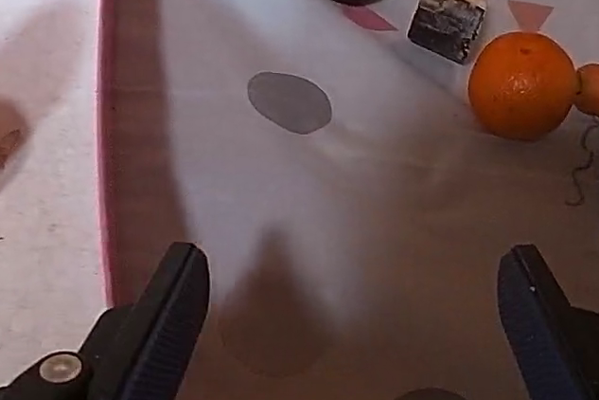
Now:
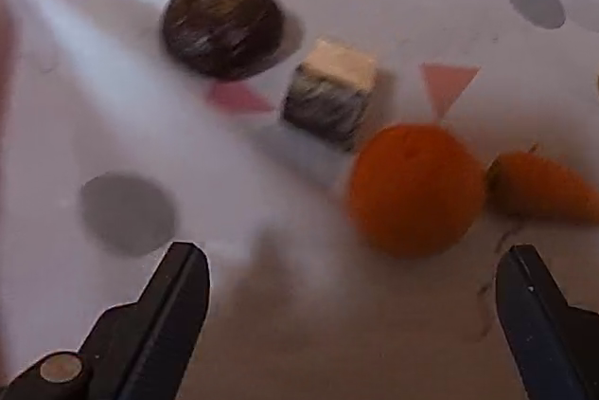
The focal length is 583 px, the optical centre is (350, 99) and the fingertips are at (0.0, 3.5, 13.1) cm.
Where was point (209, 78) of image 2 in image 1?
[340, 2]
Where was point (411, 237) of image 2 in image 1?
[520, 125]
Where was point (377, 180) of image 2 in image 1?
[495, 76]
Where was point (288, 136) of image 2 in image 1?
[413, 48]
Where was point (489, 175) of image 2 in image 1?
[574, 83]
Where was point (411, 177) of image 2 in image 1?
[524, 71]
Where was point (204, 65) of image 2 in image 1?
out of view
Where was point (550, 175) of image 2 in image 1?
out of view
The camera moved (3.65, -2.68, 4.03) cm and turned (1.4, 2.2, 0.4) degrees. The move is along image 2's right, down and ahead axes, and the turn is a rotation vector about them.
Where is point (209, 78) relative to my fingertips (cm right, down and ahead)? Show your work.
Same point in image 1: (340, 2)
Lens distortion: small
With the camera's turn undone = (340, 2) rotated by (-1.4, -2.2, -0.4) degrees = (317, 17)
Parallax in x = 317 − 209 = 108 px
Pixels from centre = 317 − 350 = -33 px
Depth = (focal length × move right − pixels from centre × move ahead) / parallax = (583 × 3.65 − (-33) × 4.03) / 108 = (2127.95 − (-132.99)) / 108 = 2260.94 / 108 = 20.9 cm
Right of the camera ≈ -5.2 cm
Down from the camera ≈ -0.8 cm
From the fingertips = (right, down, depth) − fingertips = (-5.2, -0.8, 20.9) − (0.0, 3.5, 13.1) = (-5.2, -4.3, 7.8) cm
Between the fingers? no
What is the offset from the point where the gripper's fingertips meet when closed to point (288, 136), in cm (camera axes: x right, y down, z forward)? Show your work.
Same point in image 1: (413, 48)
Lens distortion: small
With the camera's turn undone = (413, 48) rotated by (-1.4, -2.2, -0.4) degrees = (390, 62)
Parallax in x = 390 − 288 = 102 px
Pixels from centre = 390 − 350 = 40 px
Depth = (focal length × move right − pixels from centre × move ahead) / parallax = (583 × 3.65 − 40 × 4.03) / 102 = (2127.95 − 161.2) / 102 = 1966.75 / 102 = 19.3 cm
Right of the camera = (x − centre x) × depth / focal length = (288 − 350) × 19.3 / 583 = -2.1 cm
Down from the camera = (y − centre y) × depth / focal length = (136 − 99) × 19.3 / 583 = 1.2 cm
From the fingertips = (right, down, depth) − fingertips = (-2.1, 1.2, 19.3) − (0.0, 3.5, 13.1) = (-2.1, -2.3, 6.2) cm
Between the fingers? no
